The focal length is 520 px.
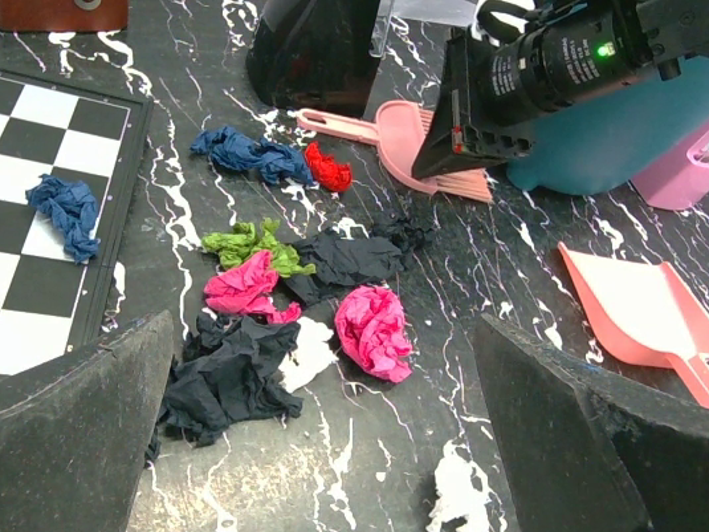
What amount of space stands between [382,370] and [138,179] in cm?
22.4

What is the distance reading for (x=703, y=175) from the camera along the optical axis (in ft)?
2.008

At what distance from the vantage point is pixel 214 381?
0.279m

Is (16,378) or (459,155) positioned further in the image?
(459,155)

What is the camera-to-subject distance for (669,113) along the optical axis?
0.449 meters

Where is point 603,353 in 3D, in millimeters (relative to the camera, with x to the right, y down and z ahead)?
(217, 76, 461)

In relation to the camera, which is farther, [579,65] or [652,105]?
[652,105]

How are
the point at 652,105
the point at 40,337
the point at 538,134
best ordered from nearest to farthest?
the point at 40,337 < the point at 652,105 < the point at 538,134

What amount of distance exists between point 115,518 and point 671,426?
0.354ft

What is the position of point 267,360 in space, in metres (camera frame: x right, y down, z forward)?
(-0.052, 0.056, 0.305)

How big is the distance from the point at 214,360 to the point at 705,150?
60.3 cm

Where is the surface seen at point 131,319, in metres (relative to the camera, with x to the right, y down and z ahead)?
(-0.138, 0.033, 0.316)

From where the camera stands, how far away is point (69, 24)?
42.4cm

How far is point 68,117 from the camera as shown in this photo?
35.5cm

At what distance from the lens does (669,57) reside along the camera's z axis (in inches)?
11.25

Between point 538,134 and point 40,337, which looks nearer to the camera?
point 40,337

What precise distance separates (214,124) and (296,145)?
0.073m

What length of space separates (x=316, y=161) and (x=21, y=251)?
233 mm

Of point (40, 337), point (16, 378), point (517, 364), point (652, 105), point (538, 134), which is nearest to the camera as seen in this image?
point (16, 378)

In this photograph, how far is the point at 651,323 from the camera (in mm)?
509

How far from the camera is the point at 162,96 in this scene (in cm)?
43.0

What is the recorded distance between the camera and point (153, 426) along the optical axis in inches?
5.25

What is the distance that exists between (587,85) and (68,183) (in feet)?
1.075
